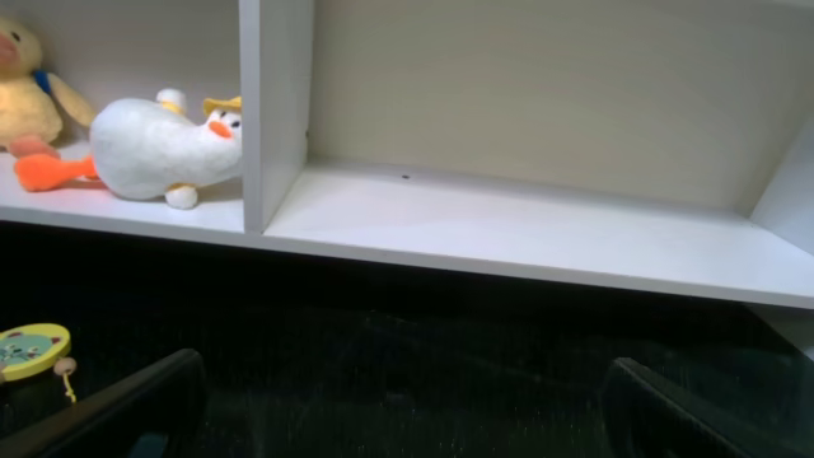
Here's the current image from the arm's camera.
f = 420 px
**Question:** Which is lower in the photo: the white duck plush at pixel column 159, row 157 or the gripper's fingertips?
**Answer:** The gripper's fingertips are lower in the photo.

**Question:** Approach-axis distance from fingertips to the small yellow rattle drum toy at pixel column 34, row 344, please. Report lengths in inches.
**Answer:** Estimated 5.4 inches.

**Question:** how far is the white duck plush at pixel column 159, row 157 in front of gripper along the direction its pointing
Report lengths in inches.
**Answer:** 8.2 inches along the approach axis.

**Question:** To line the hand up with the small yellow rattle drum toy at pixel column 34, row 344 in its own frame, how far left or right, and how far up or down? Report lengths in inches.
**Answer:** Aligning the claw with the small yellow rattle drum toy at pixel column 34, row 344 in gripper coordinates takes 10.1 inches left and 5.1 inches down.

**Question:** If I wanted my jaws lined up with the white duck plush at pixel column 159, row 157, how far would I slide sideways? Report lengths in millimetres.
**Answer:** 179 millimetres left, roughly.

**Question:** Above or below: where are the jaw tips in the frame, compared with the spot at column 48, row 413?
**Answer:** The jaw tips appear above the spot at column 48, row 413 in the frame.

